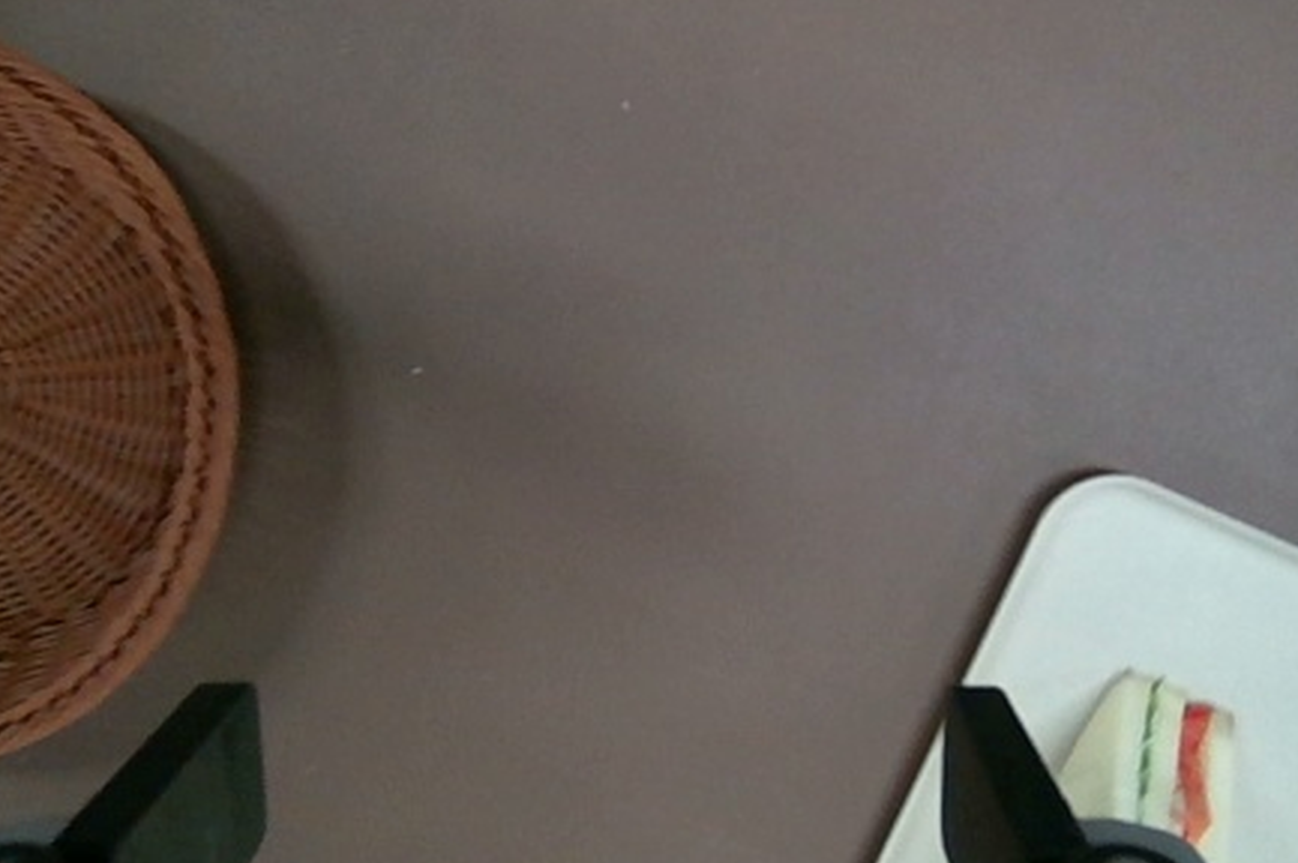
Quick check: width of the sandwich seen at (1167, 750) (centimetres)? I'd say 6.2 cm.
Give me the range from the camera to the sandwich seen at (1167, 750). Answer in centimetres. That's 47.3 cm.
